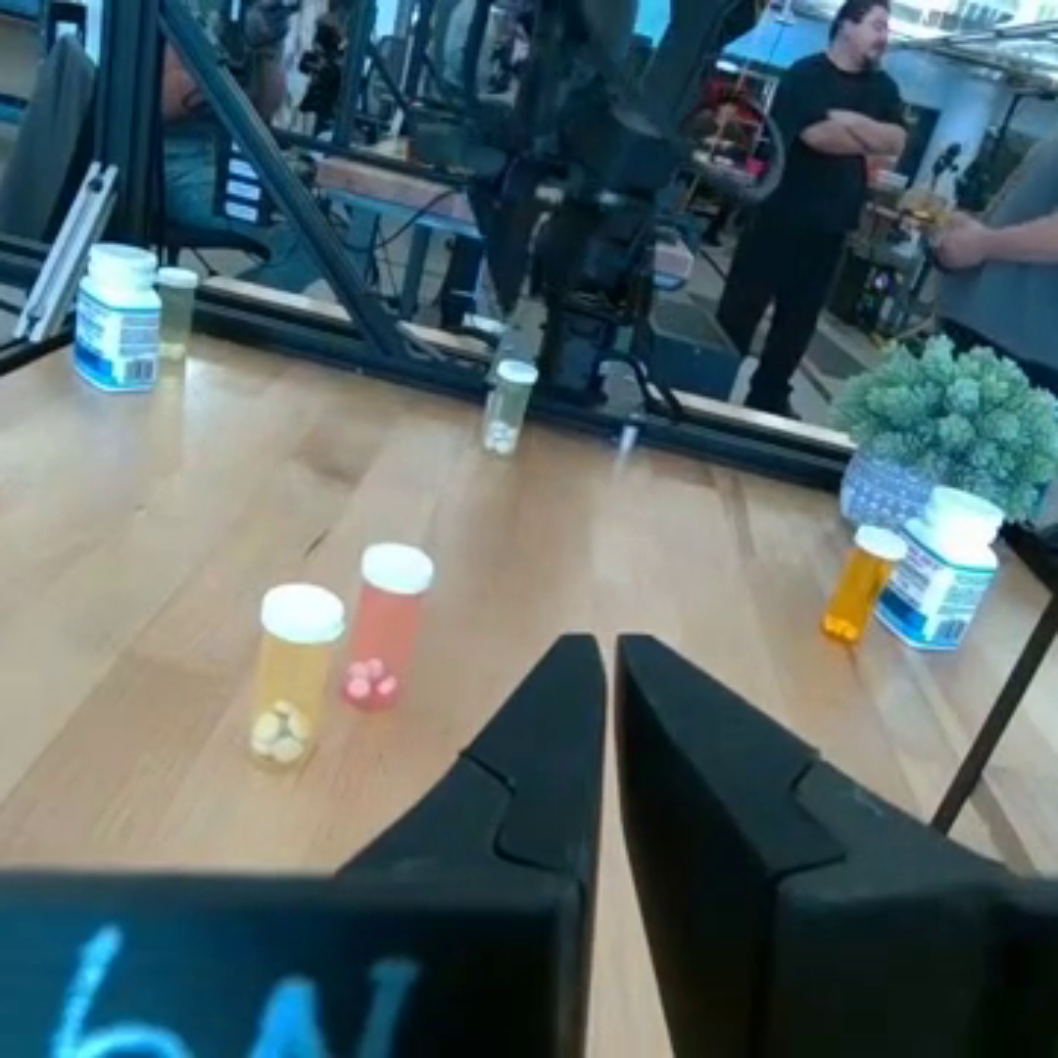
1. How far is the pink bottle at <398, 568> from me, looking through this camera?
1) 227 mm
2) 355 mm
2)
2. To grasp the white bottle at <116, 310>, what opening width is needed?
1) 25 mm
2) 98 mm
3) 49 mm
3)
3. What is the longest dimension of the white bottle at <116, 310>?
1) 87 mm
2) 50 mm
1)
